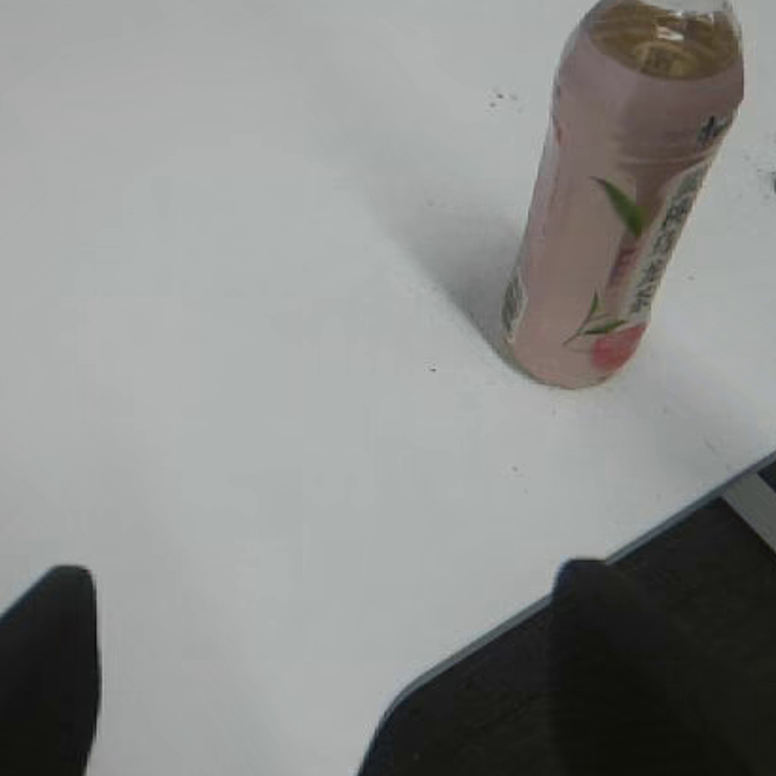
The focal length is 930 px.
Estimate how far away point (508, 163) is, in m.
0.484
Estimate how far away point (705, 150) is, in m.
0.297
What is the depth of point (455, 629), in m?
0.337
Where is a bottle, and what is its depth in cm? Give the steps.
Location: (650, 80)
Endpoints: (550, 123), (702, 181)
Span in the image = sqrt((702 - 550)^2 + (181 - 123)^2) = 163 px
Real span ≈ 5.3 cm
Distance = focal length * real span / span in the image = 930 * 5.3 / 163 = 30.2 cm
